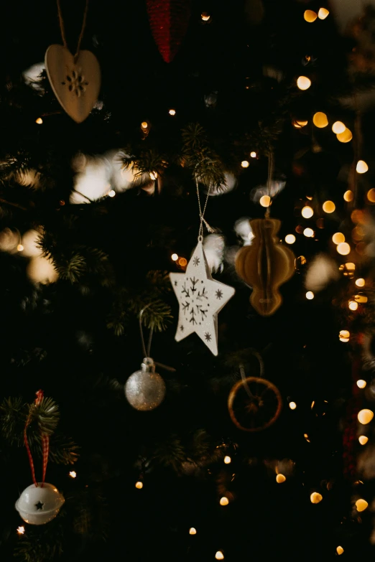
> The silver glitter bauble seen at x=145, y=387 — how wide is it in reality? Use mm.
37
> Actual length of the gold lantern ornament seen at x=265, y=265, please. Use mm.
88
> Estimate the distance between the camera and the white heart ornament seen at x=73, y=80. Use mm.
681
